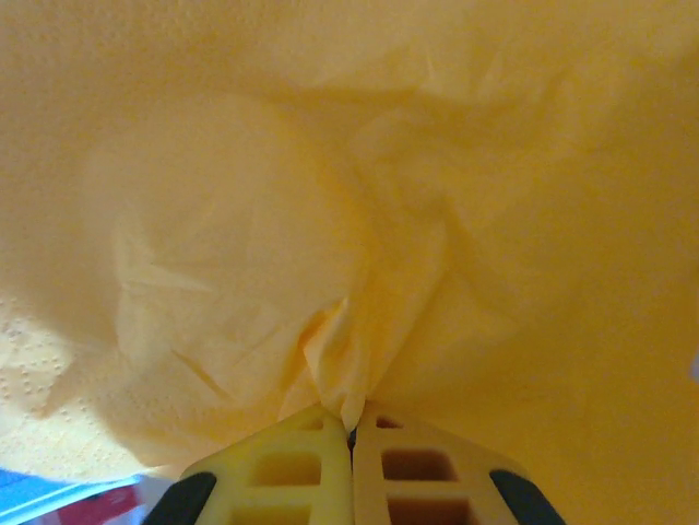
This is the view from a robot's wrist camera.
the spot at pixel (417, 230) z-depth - 11.4 centimeters.
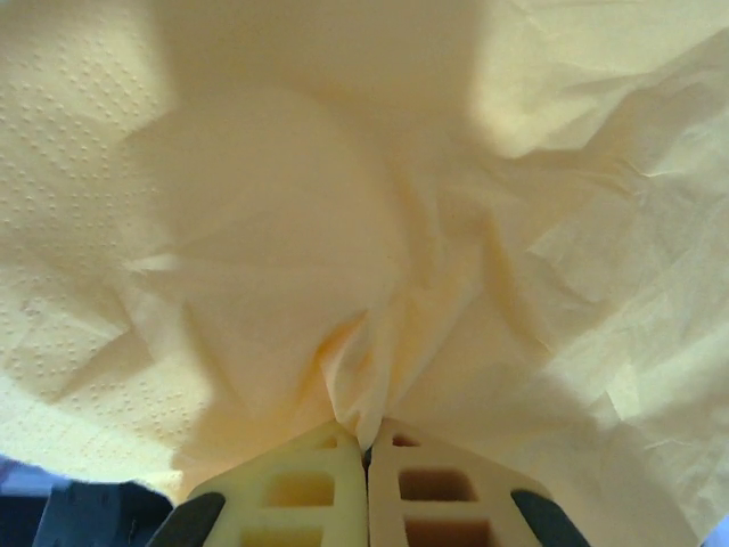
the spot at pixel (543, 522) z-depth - 5.5 centimeters.
